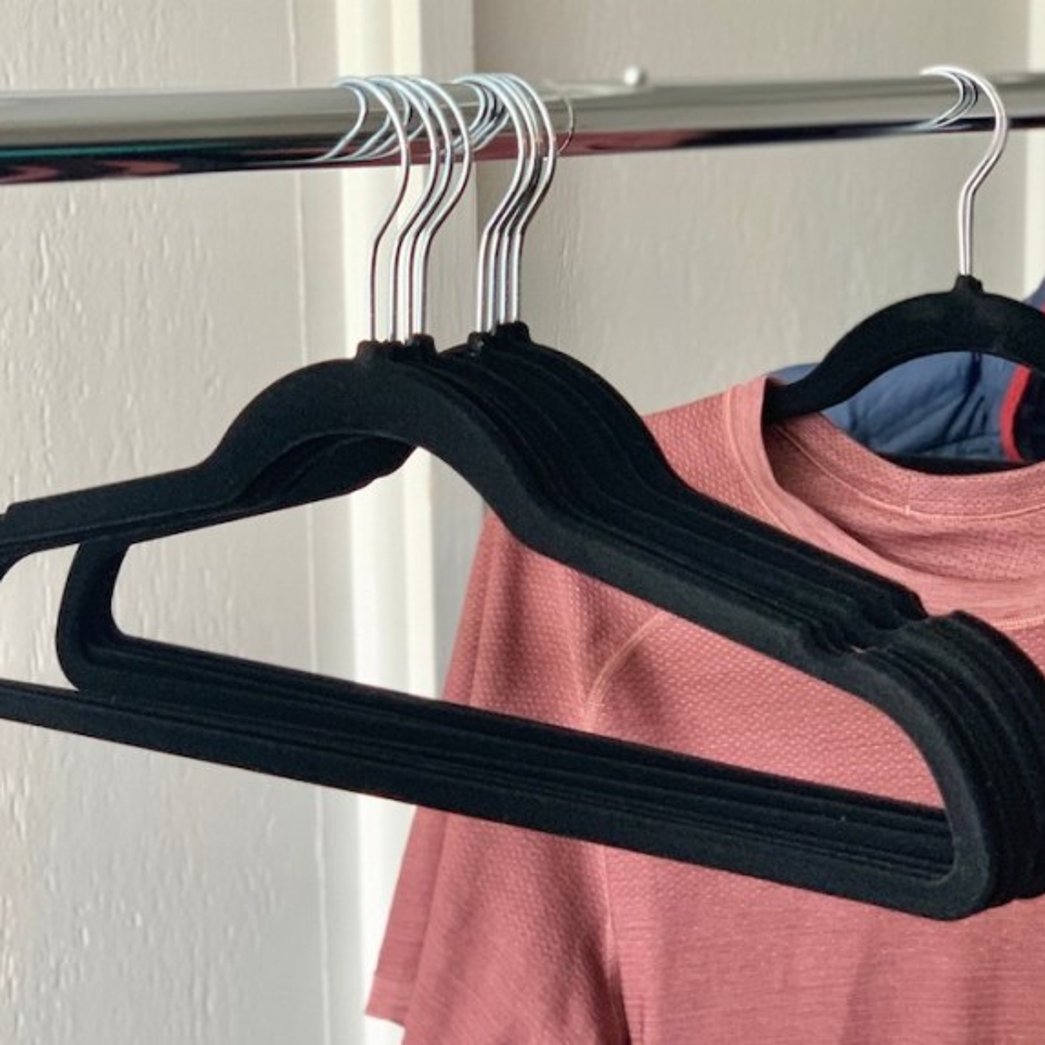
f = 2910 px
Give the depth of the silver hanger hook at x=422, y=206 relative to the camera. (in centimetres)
98.2 centimetres.
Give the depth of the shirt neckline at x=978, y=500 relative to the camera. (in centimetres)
125.4 centimetres.
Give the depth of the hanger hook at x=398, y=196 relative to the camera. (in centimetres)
98.2 centimetres.
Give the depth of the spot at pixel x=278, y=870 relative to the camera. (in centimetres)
148.5 centimetres.
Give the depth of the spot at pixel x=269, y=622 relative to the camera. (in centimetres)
145.9 centimetres.
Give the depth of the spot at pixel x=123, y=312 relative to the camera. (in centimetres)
136.2 centimetres.
